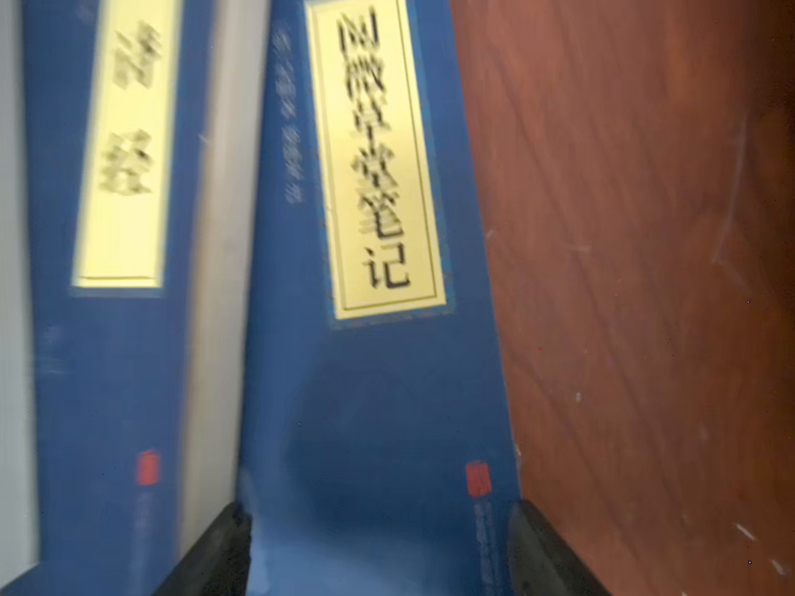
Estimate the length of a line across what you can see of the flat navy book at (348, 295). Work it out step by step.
True span ≈ 6.6 cm
Opposite edges: (251, 295), (491, 295)
Apparent span = 491 - 251 = 240 px
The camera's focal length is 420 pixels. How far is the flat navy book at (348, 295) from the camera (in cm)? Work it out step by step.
Depth = focal length × true span / apparent span = 420 × 6.6 / 240 = 11.6 cm
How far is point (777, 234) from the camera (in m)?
0.106
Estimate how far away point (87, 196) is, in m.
0.118
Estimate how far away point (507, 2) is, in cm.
12.1
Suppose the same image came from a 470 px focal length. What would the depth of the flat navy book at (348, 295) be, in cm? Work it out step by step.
Depth = focal length × true span / apparent span = 470 × 6.6 / 240 = 12.9 cm
